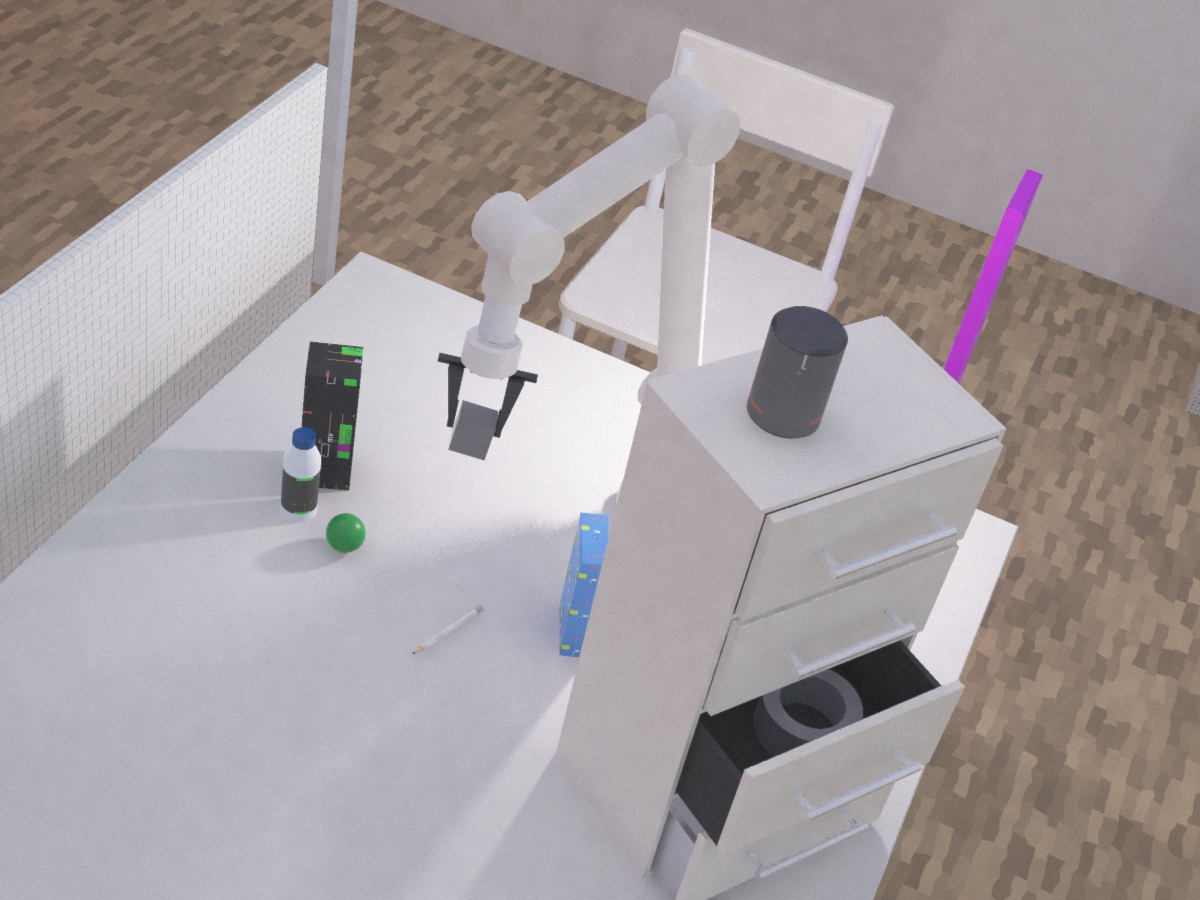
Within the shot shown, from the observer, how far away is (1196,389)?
13.102 ft

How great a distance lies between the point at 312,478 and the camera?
2234mm

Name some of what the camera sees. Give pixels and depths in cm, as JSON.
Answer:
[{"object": "can", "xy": [796, 371], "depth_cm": 159.9}, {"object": "cube", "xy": [473, 430], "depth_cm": 203.8}]

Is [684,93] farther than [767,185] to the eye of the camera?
No

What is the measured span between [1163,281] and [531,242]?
9.504 feet

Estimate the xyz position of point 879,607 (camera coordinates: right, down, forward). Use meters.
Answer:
(0.293, 0.165, 1.807)

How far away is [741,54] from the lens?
10.434ft

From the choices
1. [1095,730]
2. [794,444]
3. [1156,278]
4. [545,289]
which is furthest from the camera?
[1156,278]

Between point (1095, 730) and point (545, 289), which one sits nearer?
point (1095, 730)

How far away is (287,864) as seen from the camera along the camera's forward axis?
1887 millimetres

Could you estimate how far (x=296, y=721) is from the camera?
203.4 centimetres

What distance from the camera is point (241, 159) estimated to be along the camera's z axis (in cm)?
245.1

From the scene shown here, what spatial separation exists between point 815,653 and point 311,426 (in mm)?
798

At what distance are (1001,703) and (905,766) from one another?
1461mm

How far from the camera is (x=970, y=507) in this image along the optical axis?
1771 mm

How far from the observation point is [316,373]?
220.7 cm

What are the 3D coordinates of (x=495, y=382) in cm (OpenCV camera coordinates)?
(-15.6, -10.0, 256.4)

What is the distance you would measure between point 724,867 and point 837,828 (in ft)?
0.58
